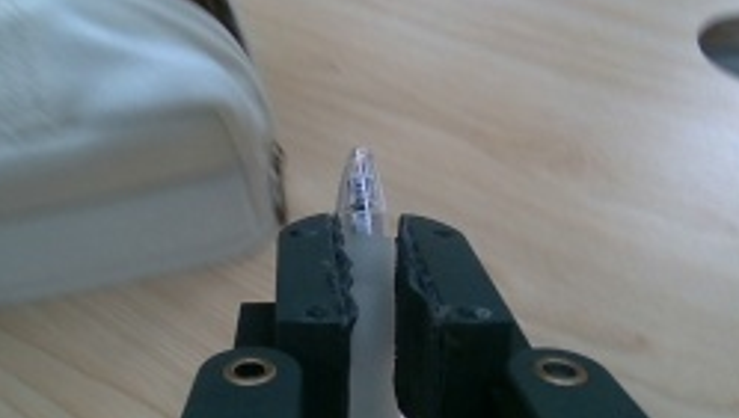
Query: Need depth of the spot at <164, 330> from the camera.
Result: 0.201 metres
Query: Which is closer: the spot at <188, 235>, the spot at <541, 143>?
Result: the spot at <188, 235>
Query: How far from the camera would you say the spot at <672, 78> is?
Result: 0.276 metres
Query: How far does the spot at <657, 410> lie from the point of view of this shot?
Result: 0.186 metres
Query: what depth is the spot at <105, 209> at
Result: 0.177 metres
Query: Please give distance of the spot at <164, 330> from the spot at <657, 410>.
Result: 0.148 metres
Query: Measure the spot at <541, 143> to the spot at <105, 209>, straight line.
Result: 0.161 metres
